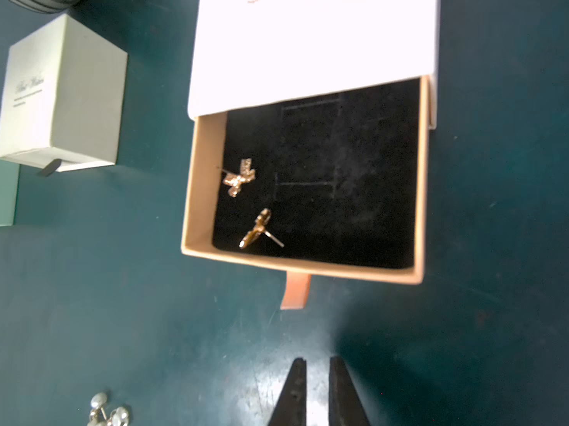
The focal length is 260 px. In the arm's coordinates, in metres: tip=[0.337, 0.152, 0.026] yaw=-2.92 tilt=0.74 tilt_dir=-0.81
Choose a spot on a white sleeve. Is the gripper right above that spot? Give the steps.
White sleeve: at (315, 52)
Spot straight below the gripper: (336, 362)
Offset right in the image: about 0.008 m (measured in the arm's xy plane; from this camera angle, the point appears left of the landing spot)
Offset up in the image: about 0.104 m
Image right, in the arm's axes = (cos(yaw), sin(yaw)) = (cos(-2.92), sin(-2.92)) = (-0.976, -0.220)
Image up, in the arm's axes = (-sin(yaw), cos(yaw)) = (0.220, -0.976)
Move = offset right * image right + offset up * image up = 0.008 * (-0.976, -0.220) + 0.104 * (0.220, -0.976) = (0.015, -0.103) m
Goal = tip + move = (0.337, 0.152) + (0.015, -0.103) = (0.352, 0.049) m
Length of the move = sqrt(0.015^2 + (-0.103)^2) = 0.104 m
Lined up (within 0.02 m)? 0.104 >= 0.02, so no
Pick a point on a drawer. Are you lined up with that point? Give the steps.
Drawer: at (191, 208)
Spot straight below the gripper: (336, 362)
Offset right in the image: about -0.050 m
Offset up in the image: about 0.059 m
Image right, in the arm's axes = (cos(yaw), sin(yaw)) = (cos(-2.92), sin(-2.92)) = (-0.976, -0.220)
Image up, in the arm's axes = (-sin(yaw), cos(yaw)) = (0.220, -0.976)
Move = offset right * image right + offset up * image up = -0.050 * (-0.976, -0.220) + 0.059 * (0.220, -0.976) = (0.062, -0.047) m
Goal = tip + move = (0.337, 0.152) + (0.062, -0.047) = (0.399, 0.105) m
Length of the move = sqrt(0.062^2 + (-0.047)^2) = 0.078 m
Lined up (within 0.02 m)? 0.078 >= 0.02, so no
